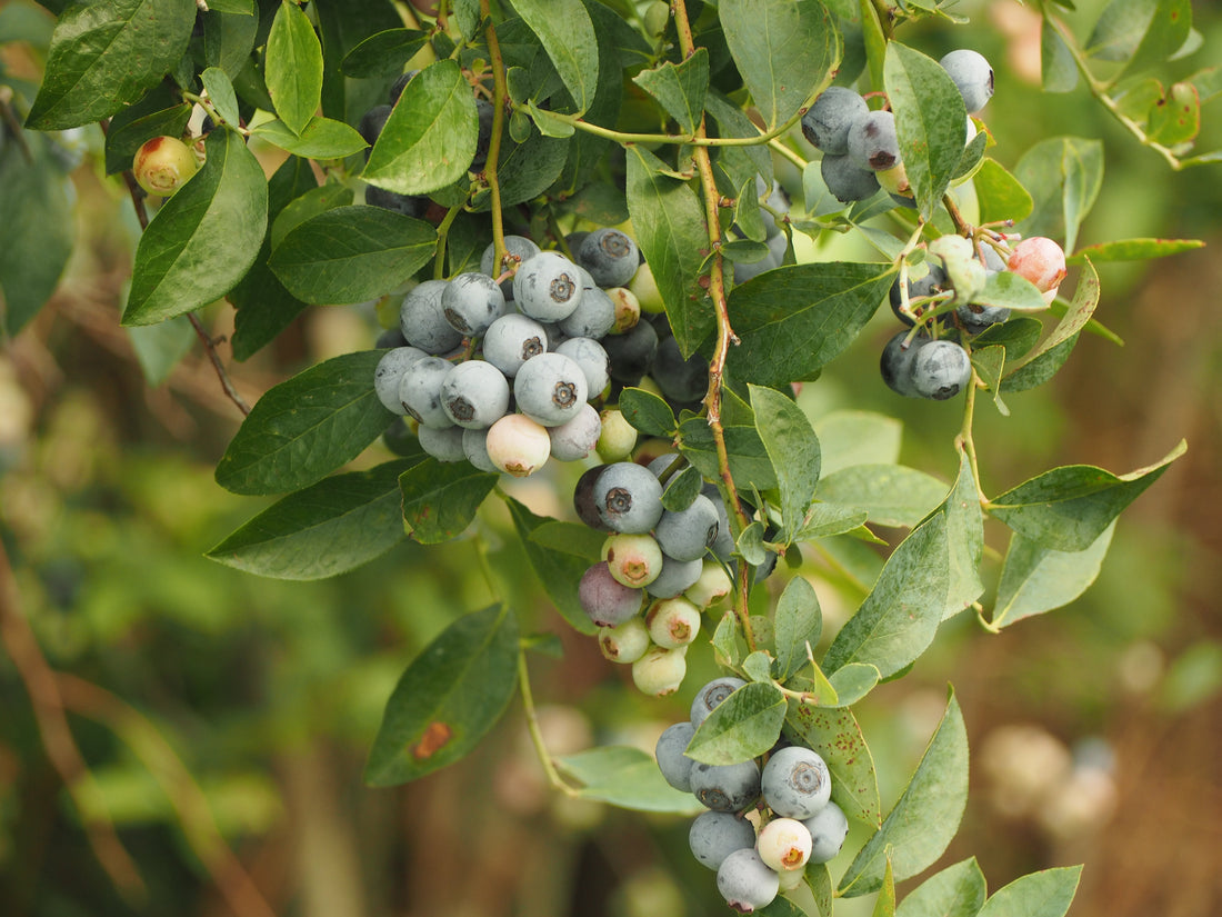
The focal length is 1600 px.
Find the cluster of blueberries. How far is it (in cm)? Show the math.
Position in the image: (651, 567)
Edge pixels: (644, 465), (659, 695)
Size in pixels = sqrt((659 - 644)^2 + (695 - 465)^2) = 230 px
Physical size: about 5.2 cm
Depth = focal length * physical size / size in pixels = 1600 * 5.2 / 230 = 36.2 cm
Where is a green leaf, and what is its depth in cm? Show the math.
Position in the image: (670, 243)
Edge pixels: (643, 148), (694, 351)
Size in pixels = sqrt((694 - 643)^2 + (351 - 148)^2) = 209 px
Physical size: about 4.7 cm
Depth = focal length * physical size / size in pixels = 1600 * 4.7 / 209 = 36.0 cm
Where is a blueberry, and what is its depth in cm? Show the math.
Position in the image: (795, 783)
Edge pixels: (787, 748), (804, 817)
Size in pixels = sqrt((804 - 787)^2 + (817 - 748)^2) = 71 px
Physical size: about 1.4 cm
Depth = focal length * physical size / size in pixels = 1600 * 1.4 / 71 = 31.5 cm
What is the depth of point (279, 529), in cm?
39.3
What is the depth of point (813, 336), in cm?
35.5
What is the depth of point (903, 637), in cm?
33.8
